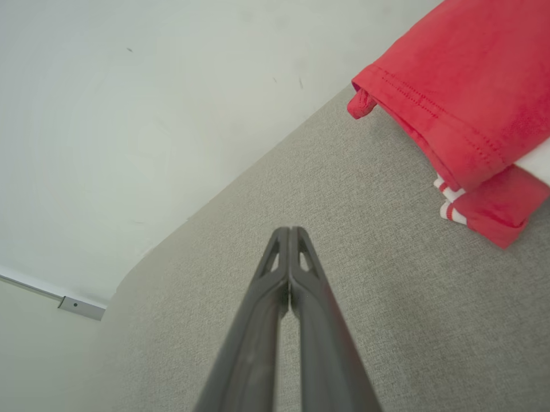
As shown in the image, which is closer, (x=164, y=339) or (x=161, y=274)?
(x=164, y=339)

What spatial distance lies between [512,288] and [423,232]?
2.12 inches

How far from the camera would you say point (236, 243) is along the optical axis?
320mm

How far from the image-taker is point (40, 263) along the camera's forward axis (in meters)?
0.928

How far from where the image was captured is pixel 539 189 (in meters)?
0.111

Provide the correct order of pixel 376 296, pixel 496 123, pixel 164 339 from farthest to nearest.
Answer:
pixel 164 339, pixel 376 296, pixel 496 123

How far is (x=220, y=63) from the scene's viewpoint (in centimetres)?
50.0

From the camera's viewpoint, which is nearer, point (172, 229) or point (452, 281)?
point (452, 281)

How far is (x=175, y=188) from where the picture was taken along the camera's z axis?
698 millimetres

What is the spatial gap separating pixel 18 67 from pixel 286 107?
48.4 cm

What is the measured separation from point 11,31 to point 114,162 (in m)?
0.276

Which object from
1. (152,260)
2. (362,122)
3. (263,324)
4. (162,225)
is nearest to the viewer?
(263,324)

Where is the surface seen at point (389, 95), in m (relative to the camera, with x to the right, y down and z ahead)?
(0.074, -0.071, 0.175)

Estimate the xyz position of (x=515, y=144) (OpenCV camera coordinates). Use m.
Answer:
(0.097, -0.025, 0.103)

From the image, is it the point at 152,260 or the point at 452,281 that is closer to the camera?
the point at 452,281

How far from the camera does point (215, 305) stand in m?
0.286

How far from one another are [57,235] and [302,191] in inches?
33.37

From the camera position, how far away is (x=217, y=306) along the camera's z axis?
0.282 meters

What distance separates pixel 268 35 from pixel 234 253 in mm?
375

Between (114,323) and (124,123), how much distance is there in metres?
0.379

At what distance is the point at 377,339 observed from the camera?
0.516 ft

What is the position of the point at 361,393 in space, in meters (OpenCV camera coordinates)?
(0.016, 0.034, 0.049)

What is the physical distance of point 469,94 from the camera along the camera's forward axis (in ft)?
0.425
